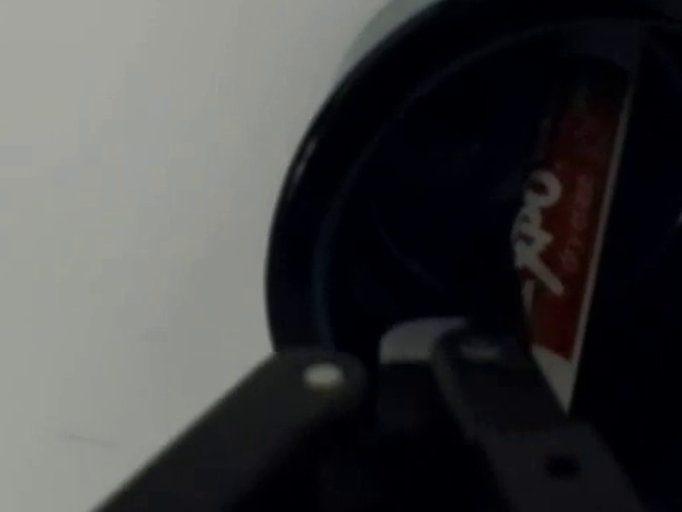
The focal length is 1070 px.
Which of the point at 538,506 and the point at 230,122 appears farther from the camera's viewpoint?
the point at 230,122

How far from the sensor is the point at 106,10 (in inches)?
9.76

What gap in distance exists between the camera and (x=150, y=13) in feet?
0.81

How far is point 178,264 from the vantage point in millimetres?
271

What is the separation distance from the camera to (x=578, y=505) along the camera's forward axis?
0.09 meters

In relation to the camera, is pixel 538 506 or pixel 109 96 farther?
pixel 109 96

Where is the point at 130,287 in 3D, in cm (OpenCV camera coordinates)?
(-5.3, 0.7, 27.3)

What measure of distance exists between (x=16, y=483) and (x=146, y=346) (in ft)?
0.18

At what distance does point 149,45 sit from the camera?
0.823 ft

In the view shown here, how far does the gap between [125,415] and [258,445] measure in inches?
7.30

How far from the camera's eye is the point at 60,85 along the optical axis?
25.5cm

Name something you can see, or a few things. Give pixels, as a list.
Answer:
- marker (567, 227)

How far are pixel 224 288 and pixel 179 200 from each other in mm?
26

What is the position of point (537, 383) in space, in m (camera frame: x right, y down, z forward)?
(0.022, 0.014, 0.119)

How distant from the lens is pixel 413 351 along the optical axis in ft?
0.43

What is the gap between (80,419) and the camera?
28.8 centimetres

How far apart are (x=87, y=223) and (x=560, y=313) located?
5.72 inches
